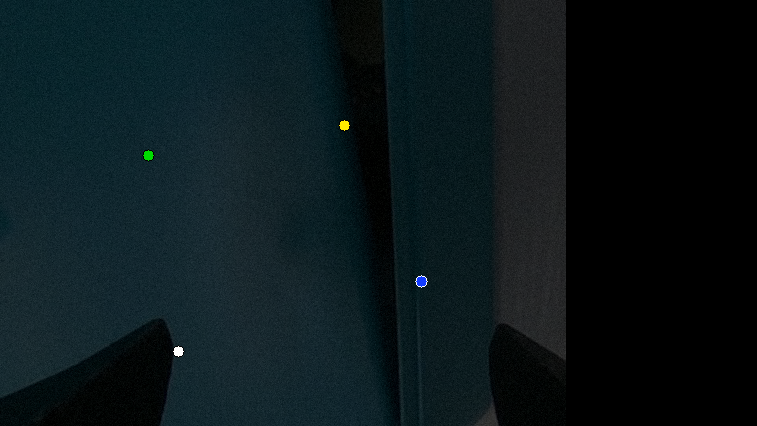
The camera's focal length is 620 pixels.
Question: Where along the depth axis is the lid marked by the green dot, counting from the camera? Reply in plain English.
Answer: About 7.3 inches.

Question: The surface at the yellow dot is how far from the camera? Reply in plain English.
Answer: About 6.5 inches.

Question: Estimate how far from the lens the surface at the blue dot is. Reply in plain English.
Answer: That's 6.8 inches.

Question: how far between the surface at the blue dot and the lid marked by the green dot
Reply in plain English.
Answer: Close to 3.4 inches.

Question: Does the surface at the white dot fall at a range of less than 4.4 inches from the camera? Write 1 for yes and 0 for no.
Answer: 0

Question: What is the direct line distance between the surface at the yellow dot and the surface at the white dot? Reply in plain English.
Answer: Somewhere around 3.5 inches.

